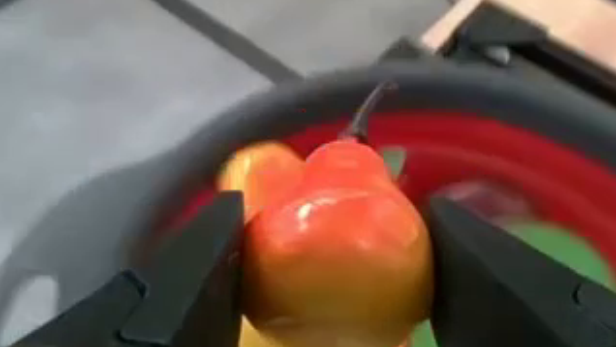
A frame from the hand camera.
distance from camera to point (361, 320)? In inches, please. Its depth is about 3.6in.
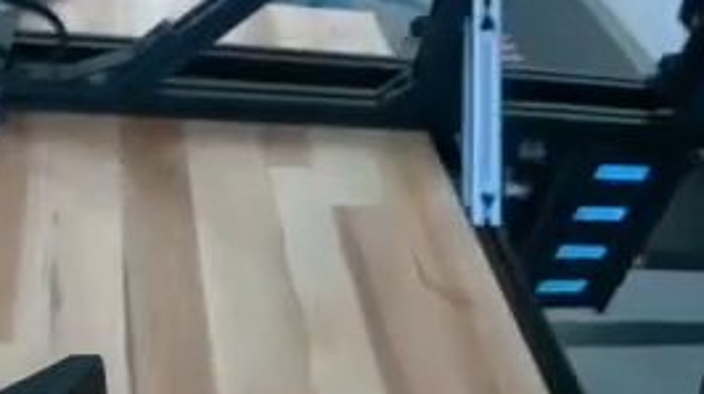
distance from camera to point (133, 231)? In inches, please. Its depth is about 19.8in.
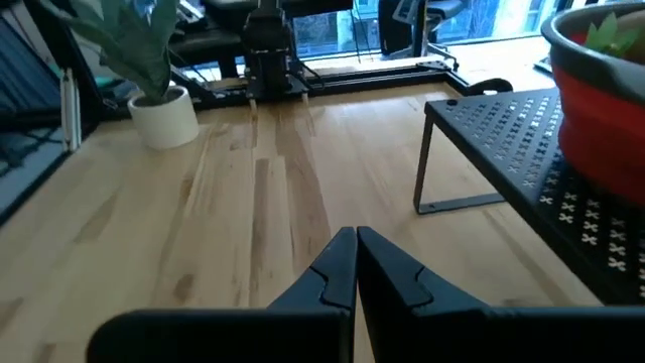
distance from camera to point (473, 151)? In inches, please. Its depth is about 9.5in.
